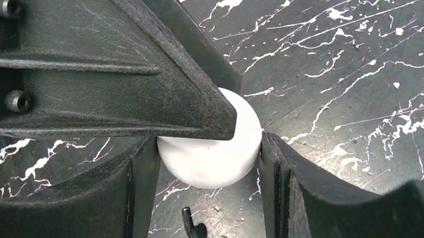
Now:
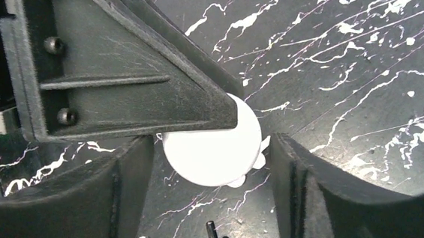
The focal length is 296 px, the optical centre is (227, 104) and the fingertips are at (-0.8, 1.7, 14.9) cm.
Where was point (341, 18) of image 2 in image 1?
[332, 3]
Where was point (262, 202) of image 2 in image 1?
[241, 189]
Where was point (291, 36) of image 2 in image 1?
[279, 19]
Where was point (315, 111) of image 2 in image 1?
[299, 98]
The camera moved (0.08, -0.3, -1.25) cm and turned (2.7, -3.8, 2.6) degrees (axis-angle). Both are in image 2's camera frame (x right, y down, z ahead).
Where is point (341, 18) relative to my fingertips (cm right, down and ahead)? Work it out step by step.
Same point in image 1: (332, 3)
Lens distortion: small
Without the rotation = (332, 3) rotated by (-2.7, 3.8, -2.6) degrees = (348, 11)
Shift in x = 348 − 341 = 7 px, too small to triangulate
Depth by eye ≈ 28.4 cm
Right of the camera ≈ 11.1 cm
Down from the camera ≈ -8.4 cm
Offset = (right, down, depth) − fingertips = (11.1, -8.4, 28.4) − (-0.8, 1.7, 14.9) = (11.9, -10.1, 13.5) cm
Between the fingers? no
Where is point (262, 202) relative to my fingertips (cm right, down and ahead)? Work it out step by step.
Same point in image 1: (241, 189)
Lens distortion: small
Without the rotation = (241, 189) rotated by (-2.7, 3.8, -2.6) degrees = (265, 204)
Shift in x = 265 − 262 = 3 px, too small to triangulate
Depth by eye ≈ 26.1 cm
Right of the camera = (x − centre x) × depth / focal length = (262 − 227) × 26.1 / 296 = 3.1 cm
Down from the camera = (y − centre y) × depth / focal length = (202 − 104) × 26.1 / 296 = 8.6 cm
Offset = (right, down, depth) − fingertips = (3.1, 8.6, 26.1) − (-0.8, 1.7, 14.9) = (3.9, 6.9, 11.2) cm
Between the fingers? no
